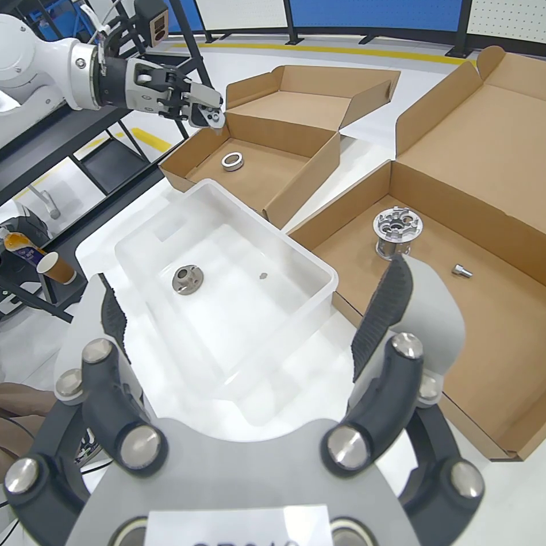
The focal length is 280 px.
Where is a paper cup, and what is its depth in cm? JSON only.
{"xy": [51, 265], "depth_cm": 83.9}
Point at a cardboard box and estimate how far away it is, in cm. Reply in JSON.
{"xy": [286, 116], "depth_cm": 57.7}
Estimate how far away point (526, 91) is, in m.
0.368
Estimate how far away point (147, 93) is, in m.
0.335
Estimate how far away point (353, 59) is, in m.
1.847
